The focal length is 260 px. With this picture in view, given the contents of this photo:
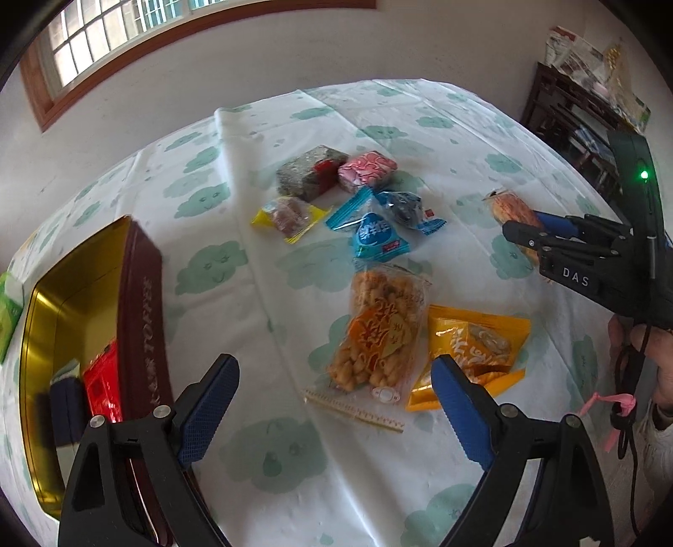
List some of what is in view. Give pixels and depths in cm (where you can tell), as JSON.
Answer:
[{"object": "red packet", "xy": [103, 387]}, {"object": "orange packet", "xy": [475, 349], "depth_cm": 11.7}, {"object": "fried-snack bag", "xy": [379, 333], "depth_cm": 13.3}, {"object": "gold-lined toffee tin", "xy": [143, 295], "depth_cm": 14.6}]

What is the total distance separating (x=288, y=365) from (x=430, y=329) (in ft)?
0.29

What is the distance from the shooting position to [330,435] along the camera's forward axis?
12.6cm

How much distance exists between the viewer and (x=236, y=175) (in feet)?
0.77

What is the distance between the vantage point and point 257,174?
0.24 meters

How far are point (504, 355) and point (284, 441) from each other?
130mm

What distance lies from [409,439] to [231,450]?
0.337 feet

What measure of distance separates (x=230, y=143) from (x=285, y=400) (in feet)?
0.97

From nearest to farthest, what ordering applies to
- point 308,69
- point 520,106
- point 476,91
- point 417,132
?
point 417,132
point 308,69
point 476,91
point 520,106

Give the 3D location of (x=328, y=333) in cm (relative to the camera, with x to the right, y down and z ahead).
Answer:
(-0.4, 2.9, 15.7)

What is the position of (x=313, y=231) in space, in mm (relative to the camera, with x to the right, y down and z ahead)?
(-17, -43, 200)

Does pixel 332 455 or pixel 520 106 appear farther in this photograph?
pixel 520 106

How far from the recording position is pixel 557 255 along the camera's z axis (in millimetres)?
117

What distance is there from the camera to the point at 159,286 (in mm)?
176

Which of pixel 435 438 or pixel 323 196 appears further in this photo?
pixel 323 196

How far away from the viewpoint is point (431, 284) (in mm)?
171

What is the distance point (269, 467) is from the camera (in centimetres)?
11.6

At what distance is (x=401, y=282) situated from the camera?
0.505 feet
